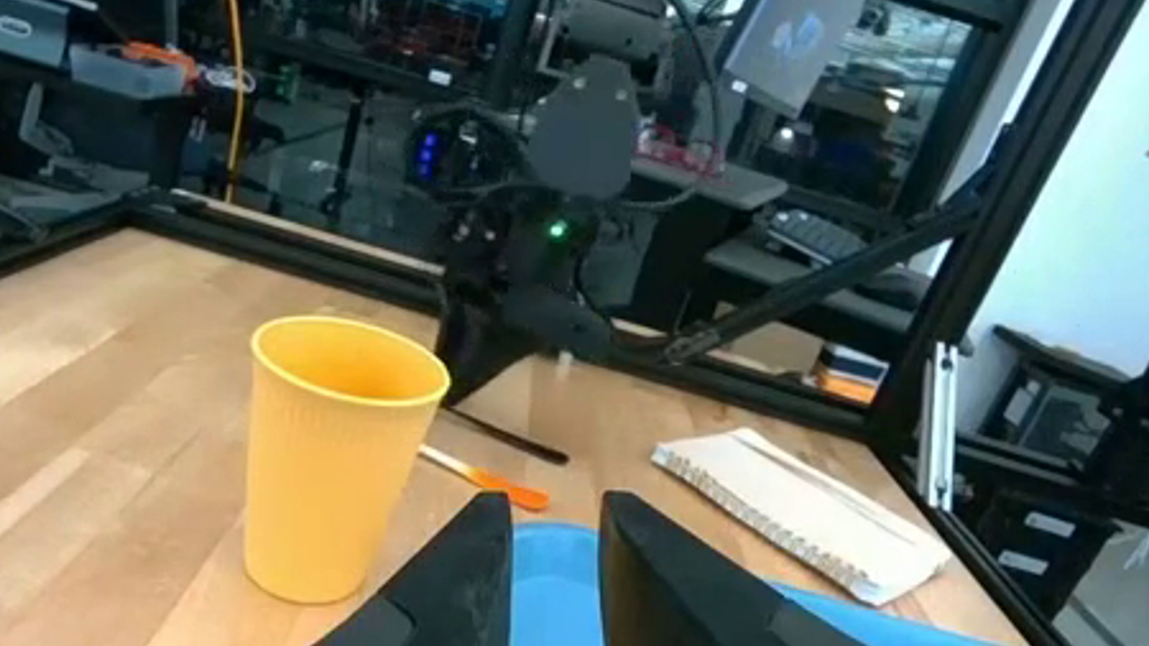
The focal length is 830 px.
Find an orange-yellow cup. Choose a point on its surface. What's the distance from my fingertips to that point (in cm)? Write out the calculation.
Where the fingertips would meet: pixel (551, 529), depth ≈ 11.0 cm
Orange-yellow cup: pixel (328, 468), depth ≈ 33.8 cm
Ahead = object depth − fingertip depth = 33.8 − 11.0 = 22.8 cm
Right of the fingertips ≈ -7.0 cm
Down from the fingertips ≈ 1.5 cm
Total distance = √(ahead² + right² + down²) = √(22.8² + (-7.0)² + 1.5²) = 23.9 cm
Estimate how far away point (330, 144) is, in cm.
352.3
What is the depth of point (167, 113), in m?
2.245
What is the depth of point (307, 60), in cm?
342.7
